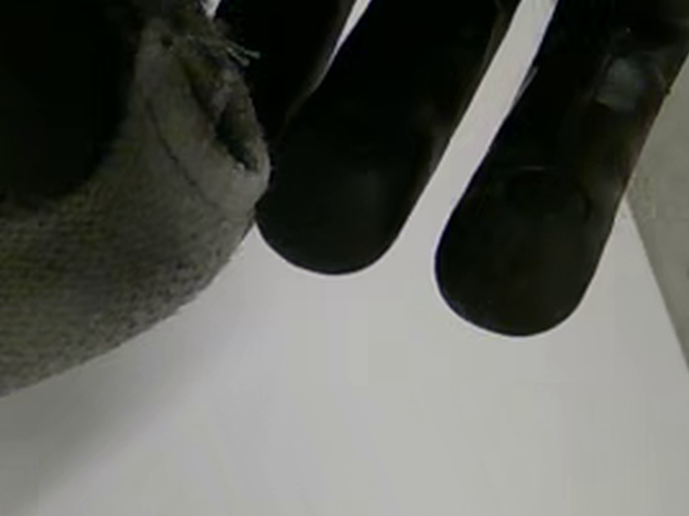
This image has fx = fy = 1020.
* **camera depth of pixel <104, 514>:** 0.217 meters
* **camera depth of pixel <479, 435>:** 0.370 meters
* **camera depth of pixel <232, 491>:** 0.251 meters
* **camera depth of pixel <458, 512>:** 0.343 meters
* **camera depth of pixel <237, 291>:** 0.278 meters
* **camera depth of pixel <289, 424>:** 0.278 meters
